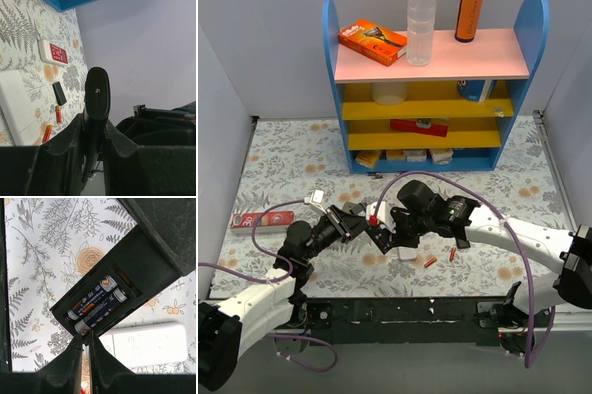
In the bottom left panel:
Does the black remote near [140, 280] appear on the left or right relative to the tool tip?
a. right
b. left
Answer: a. right
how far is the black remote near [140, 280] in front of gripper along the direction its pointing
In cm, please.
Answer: 0.7 cm
